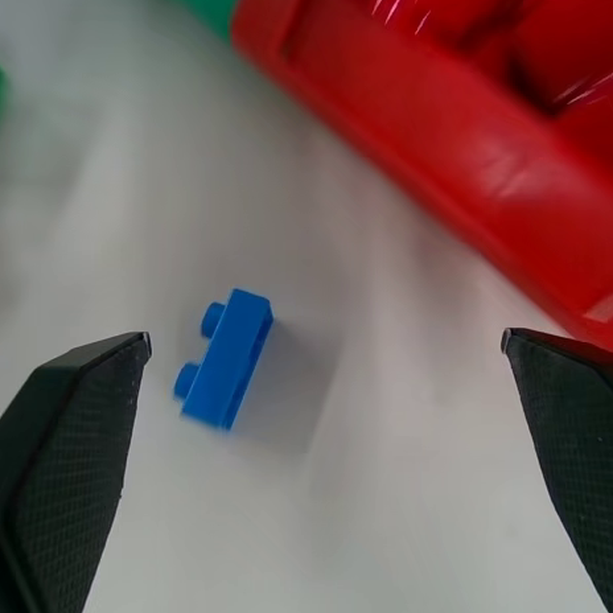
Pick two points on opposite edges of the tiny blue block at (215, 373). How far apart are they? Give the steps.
Actual span ≈ 3.3 cm
Edges: (197, 421), (248, 291)
Span in the image = √((248 - 197)² + (421 - 291)²) = 140 px
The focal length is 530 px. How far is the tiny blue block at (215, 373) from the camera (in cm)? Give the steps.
Depth = focal length · actual span / span in the image = 530 · 3.3 / 140 = 12.5 cm
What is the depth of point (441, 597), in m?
0.112
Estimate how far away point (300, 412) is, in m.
0.130
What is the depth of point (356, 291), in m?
0.141
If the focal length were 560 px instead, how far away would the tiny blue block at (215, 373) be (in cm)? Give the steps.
Depth = focal length · actual span / span in the image = 560 · 3.3 / 140 = 13.2 cm
